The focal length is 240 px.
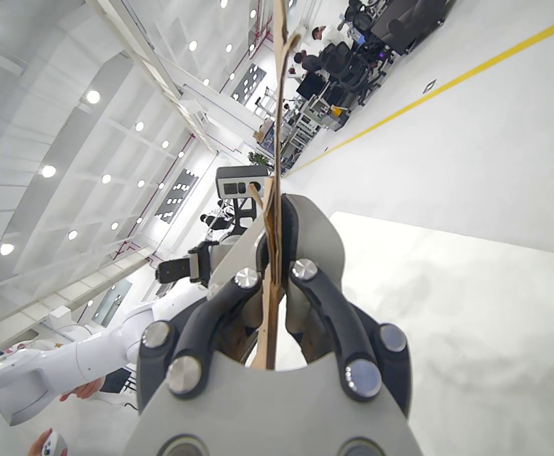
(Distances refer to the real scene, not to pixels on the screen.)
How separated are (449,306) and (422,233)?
0.131 metres

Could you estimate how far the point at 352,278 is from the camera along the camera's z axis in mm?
488

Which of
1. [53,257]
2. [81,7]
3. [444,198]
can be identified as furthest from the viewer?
[53,257]

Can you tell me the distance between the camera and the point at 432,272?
31.8 cm

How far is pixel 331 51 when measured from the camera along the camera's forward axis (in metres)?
2.576

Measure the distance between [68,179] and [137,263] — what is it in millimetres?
2886

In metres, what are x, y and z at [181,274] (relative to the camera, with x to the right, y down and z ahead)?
(-0.100, 0.048, 0.253)

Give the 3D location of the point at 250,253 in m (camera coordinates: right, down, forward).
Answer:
(-0.011, 0.010, 0.099)

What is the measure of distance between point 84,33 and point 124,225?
4.835m

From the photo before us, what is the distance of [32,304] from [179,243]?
10.879 ft

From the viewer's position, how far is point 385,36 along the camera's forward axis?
205.0cm

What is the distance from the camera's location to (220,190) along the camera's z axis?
0.301m

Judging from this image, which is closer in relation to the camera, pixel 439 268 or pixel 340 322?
pixel 340 322

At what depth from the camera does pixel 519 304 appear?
0.674 ft

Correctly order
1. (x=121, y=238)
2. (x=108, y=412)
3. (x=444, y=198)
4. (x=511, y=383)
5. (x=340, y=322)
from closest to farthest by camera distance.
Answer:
(x=340, y=322) → (x=511, y=383) → (x=108, y=412) → (x=444, y=198) → (x=121, y=238)

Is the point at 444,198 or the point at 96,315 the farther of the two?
the point at 96,315

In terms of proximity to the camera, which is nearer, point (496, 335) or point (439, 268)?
point (496, 335)

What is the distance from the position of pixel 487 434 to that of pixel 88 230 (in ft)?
23.154

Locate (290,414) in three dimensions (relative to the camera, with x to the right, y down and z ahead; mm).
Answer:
(3, 42, 54)

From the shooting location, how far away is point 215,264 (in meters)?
0.274

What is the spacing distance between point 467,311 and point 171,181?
7.505 metres

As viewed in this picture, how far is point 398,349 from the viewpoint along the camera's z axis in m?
0.064

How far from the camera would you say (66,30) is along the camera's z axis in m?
2.700
